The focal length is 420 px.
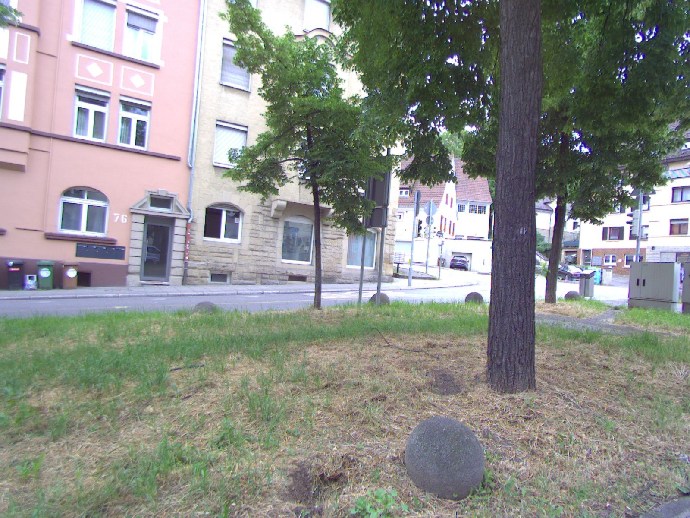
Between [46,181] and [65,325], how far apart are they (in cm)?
1103

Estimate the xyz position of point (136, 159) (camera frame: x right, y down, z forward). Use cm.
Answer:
(-775, -355, 1590)

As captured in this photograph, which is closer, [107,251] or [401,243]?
[107,251]

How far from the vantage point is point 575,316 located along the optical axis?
9.72m

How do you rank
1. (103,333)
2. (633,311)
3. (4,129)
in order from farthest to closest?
(4,129) > (633,311) > (103,333)

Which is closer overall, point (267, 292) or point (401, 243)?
point (267, 292)

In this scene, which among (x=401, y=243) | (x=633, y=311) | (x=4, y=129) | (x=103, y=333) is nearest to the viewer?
(x=103, y=333)

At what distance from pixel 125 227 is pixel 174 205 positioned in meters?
1.89

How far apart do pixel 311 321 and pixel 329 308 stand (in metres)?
1.33

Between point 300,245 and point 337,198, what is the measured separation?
11.7 meters

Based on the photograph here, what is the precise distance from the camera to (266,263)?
18467 millimetres

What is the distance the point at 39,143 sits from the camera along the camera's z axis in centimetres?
1446

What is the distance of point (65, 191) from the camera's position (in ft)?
50.4

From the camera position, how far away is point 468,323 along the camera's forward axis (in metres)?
6.91

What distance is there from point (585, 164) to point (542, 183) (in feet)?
4.11

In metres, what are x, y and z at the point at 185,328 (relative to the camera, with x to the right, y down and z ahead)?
(-2.20, 0.91, 5.85)

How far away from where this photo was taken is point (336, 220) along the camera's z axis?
8689mm

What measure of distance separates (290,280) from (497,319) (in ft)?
50.7

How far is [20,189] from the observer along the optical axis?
46.8ft

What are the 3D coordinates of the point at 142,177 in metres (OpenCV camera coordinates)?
(-7.59, -2.95, 16.03)

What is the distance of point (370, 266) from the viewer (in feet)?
70.2

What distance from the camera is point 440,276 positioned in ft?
82.4
